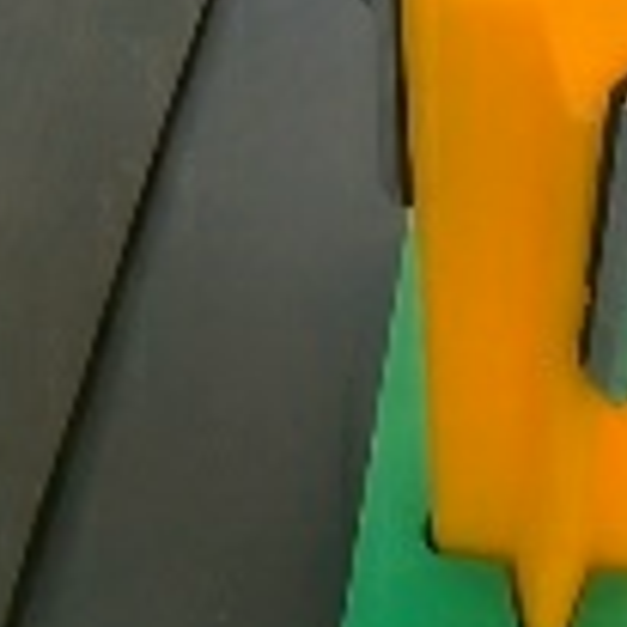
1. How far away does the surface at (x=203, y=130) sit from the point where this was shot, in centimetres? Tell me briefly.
The surface at (x=203, y=130) sits 37.4 cm from the camera.
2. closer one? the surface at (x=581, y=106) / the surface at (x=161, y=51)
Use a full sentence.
Of the surface at (x=161, y=51) and the surface at (x=581, y=106), the one nearer the lens is the surface at (x=581, y=106).
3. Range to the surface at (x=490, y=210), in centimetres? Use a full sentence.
Looking through the camera, the surface at (x=490, y=210) is about 13.4 cm away.
